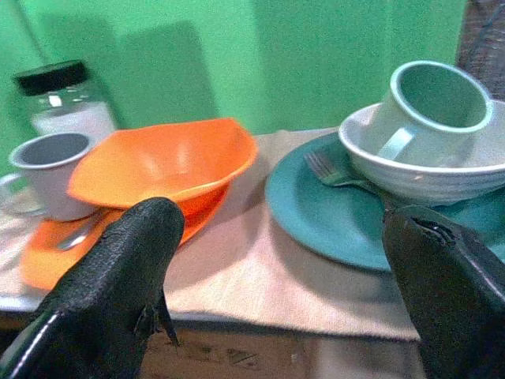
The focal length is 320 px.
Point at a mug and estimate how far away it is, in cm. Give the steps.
Location: (35, 163)
Edge pixels: (43, 135), (50, 217)
Size in the image = √((50 − 43)² + (217 − 135)²) = 82 px
Actual size ≈ 9.2 cm
Distance from the camera = focal length × actual size ÷ size in the image = 320 × 9.2 ÷ 82 = 35.9 cm
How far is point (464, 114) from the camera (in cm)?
25.9
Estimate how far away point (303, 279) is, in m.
0.236
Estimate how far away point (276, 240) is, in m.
0.277
